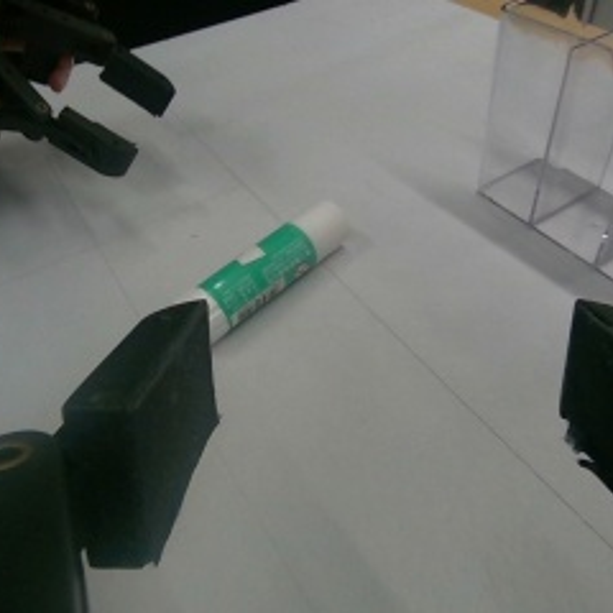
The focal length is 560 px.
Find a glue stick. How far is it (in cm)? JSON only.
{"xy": [254, 277], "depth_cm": 24.8}
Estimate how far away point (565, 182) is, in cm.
26.3
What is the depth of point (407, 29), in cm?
48.2
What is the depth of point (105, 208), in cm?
32.7
